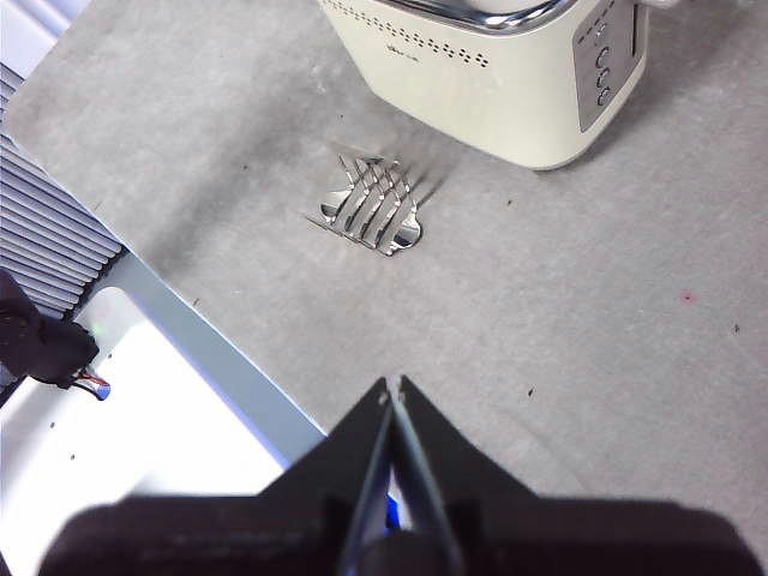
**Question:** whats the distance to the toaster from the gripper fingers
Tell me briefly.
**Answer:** It's 0.289m.

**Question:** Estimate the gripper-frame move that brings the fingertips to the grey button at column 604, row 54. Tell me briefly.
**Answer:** 0.140m to the right, 0.085m up and 0.290m forward, relative to the hand.

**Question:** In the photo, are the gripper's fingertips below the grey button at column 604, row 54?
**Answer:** Yes.

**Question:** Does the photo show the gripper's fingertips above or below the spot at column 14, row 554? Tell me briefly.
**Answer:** In the photo, the gripper's fingertips are above the spot at column 14, row 554.

